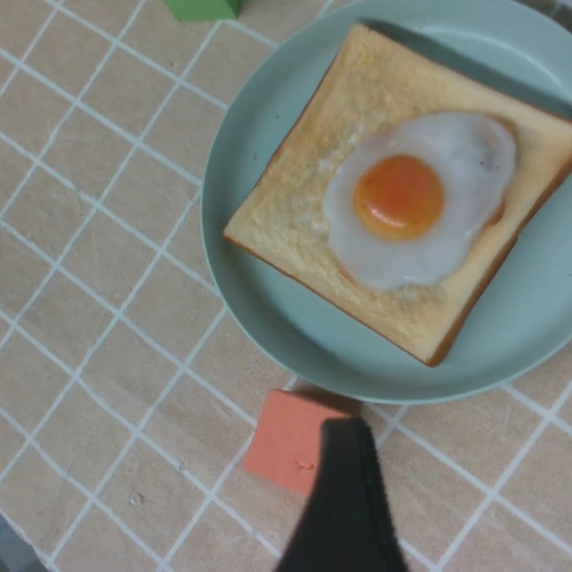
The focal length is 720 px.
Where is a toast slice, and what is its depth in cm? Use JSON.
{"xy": [384, 86], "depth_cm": 31.0}
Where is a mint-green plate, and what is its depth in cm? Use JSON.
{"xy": [500, 42], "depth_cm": 32.2}
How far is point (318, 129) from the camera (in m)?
0.318
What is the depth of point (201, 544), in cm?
33.5
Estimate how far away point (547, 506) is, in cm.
29.2
